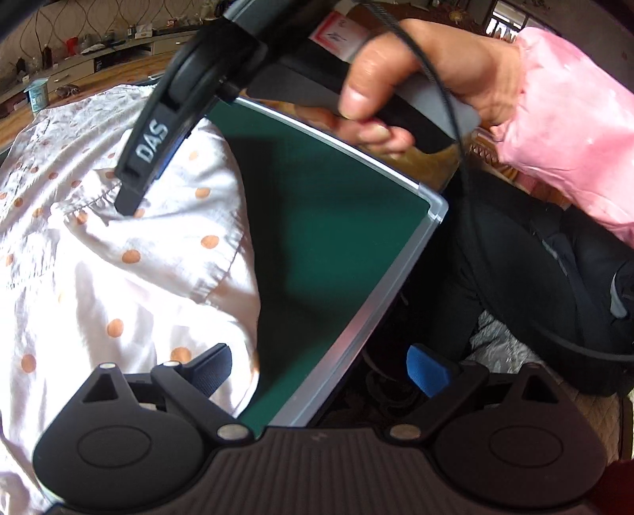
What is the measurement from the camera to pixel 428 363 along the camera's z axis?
11.0cm

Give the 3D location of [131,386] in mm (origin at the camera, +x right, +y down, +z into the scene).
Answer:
(-62, 36, 76)

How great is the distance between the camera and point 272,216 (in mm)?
247

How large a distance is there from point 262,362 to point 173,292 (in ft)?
0.234

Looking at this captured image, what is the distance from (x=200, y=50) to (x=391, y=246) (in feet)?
0.718

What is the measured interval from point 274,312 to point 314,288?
36 millimetres

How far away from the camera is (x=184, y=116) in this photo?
0.303ft

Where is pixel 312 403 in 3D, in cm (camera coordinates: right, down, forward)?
(-0.6, 7.5, 15.9)

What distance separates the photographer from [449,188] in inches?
16.40

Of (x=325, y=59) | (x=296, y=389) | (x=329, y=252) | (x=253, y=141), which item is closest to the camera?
(x=325, y=59)

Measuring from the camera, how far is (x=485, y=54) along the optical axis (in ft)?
0.330

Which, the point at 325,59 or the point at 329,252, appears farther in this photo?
the point at 329,252

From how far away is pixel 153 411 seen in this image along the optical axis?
0.060 metres

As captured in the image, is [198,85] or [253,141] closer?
[198,85]

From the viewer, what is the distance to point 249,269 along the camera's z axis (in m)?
0.193

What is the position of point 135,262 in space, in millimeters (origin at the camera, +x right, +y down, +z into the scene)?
(-128, -8, 173)

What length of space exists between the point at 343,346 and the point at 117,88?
1.895 ft

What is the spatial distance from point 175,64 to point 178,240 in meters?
0.139

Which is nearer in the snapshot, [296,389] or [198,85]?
[198,85]

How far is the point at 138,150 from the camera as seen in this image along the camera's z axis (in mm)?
99

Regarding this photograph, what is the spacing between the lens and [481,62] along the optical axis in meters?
0.103

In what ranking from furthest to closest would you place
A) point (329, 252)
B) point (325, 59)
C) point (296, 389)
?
1. point (329, 252)
2. point (296, 389)
3. point (325, 59)

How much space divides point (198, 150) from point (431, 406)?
281 mm
